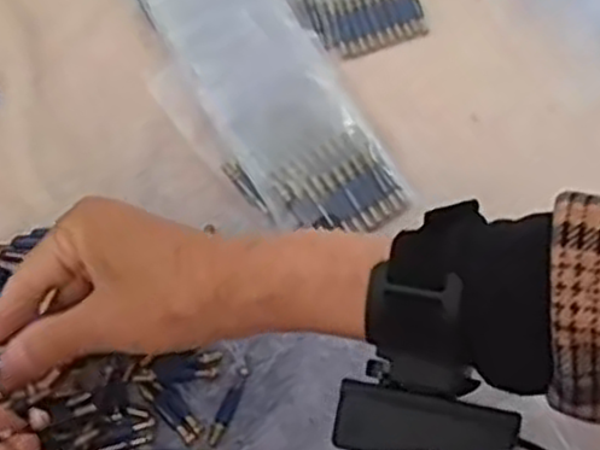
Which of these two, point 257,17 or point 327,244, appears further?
point 257,17

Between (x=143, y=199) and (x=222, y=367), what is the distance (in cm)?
12.2

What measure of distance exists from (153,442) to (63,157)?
0.645 ft

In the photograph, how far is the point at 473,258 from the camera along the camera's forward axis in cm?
32.1

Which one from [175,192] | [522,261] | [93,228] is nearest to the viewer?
[522,261]

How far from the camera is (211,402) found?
16.57 inches

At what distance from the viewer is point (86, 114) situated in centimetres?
54.4

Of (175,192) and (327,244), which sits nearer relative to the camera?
(327,244)

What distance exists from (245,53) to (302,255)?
0.708 ft

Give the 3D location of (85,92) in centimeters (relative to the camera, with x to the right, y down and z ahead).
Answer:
(-13.8, -8.5, 55.4)

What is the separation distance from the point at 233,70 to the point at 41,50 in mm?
152

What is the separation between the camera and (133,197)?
504 mm

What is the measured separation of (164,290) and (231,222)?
0.145 m

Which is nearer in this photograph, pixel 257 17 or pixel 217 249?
pixel 217 249

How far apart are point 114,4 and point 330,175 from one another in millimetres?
225

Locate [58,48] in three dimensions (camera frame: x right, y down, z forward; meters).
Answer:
(-0.162, -0.118, 0.577)

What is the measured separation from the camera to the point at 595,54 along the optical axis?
0.540m

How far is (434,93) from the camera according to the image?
0.539m

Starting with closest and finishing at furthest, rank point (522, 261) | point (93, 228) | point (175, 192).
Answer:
point (522, 261), point (93, 228), point (175, 192)

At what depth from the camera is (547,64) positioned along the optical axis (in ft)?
1.767

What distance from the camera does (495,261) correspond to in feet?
1.057

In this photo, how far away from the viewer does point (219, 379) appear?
42.6 centimetres

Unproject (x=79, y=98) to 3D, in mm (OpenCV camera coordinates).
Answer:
(-141, -81, 551)
